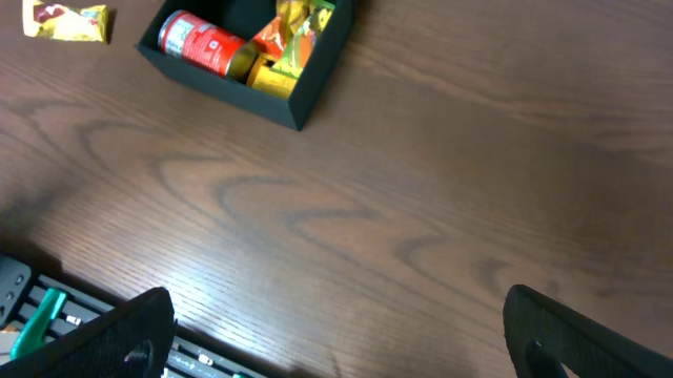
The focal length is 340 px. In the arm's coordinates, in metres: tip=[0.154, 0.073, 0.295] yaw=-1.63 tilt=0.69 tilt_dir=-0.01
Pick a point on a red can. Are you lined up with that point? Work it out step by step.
Red can: pixel (195, 41)
Spot straight below the gripper: (344, 287)
Offset right in the image: about -0.172 m
Offset up in the image: about 0.273 m
Image right, in the arm's axes = (cos(yaw), sin(yaw)) = (cos(-1.63), sin(-1.63)) = (-0.059, -0.998)
Image up, in the arm's axes = (-sin(yaw), cos(yaw)) = (0.998, -0.059)
Move = offset right * image right + offset up * image up = -0.172 * (-0.059, -0.998) + 0.273 * (0.998, -0.059) = (0.283, 0.156) m
Goal = tip + move = (0.154, 0.073) + (0.283, 0.156) = (0.437, 0.229) m
Distance to move = sqrt(0.283^2 + 0.156^2) = 0.323 m
Lined up (within 0.02 m)? 0.323 >= 0.02, so no
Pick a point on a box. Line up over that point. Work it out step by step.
Box: pixel (281, 111)
Spot straight below the gripper: (344, 287)
Offset right in the image: about -0.073 m
Offset up in the image: about 0.194 m
Image right, in the arm's axes = (cos(yaw), sin(yaw)) = (cos(-1.63), sin(-1.63)) = (-0.059, -0.998)
Image up, in the arm's axes = (-sin(yaw), cos(yaw)) = (0.998, -0.059)
Move = offset right * image right + offset up * image up = -0.073 * (-0.059, -0.998) + 0.194 * (0.998, -0.059) = (0.198, 0.061) m
Goal = tip + move = (0.154, 0.073) + (0.198, 0.061) = (0.352, 0.134) m
Distance to move = sqrt(0.198^2 + 0.061^2) = 0.207 m
Lined up before moving (within 0.02 m)? 0.207 >= 0.02, so no
